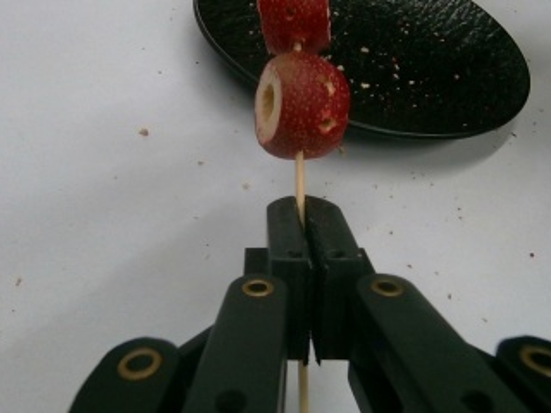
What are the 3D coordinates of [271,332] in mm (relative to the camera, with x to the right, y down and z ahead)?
(-1, 20, 60)

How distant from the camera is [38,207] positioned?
0.141 meters

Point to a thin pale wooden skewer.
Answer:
(298,176)

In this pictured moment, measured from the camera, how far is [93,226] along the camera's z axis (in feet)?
0.462

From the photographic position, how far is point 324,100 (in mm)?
90

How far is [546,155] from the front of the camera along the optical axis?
0.221 m

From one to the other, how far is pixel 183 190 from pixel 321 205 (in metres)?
0.078

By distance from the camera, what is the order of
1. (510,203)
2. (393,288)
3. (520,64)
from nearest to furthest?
(393,288), (510,203), (520,64)

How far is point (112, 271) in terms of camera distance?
0.434 feet

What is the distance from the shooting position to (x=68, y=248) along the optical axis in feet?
0.439

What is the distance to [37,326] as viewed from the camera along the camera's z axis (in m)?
0.117

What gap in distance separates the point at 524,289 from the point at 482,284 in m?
0.019

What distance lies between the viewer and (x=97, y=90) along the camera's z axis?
0.606 feet

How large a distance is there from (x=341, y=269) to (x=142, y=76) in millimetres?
169

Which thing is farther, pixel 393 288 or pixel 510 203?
pixel 510 203

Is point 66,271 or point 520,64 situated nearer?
point 66,271

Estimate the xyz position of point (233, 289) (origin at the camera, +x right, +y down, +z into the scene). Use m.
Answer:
(-0.008, 0.016, 0.072)

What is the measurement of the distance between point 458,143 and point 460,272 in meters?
0.085
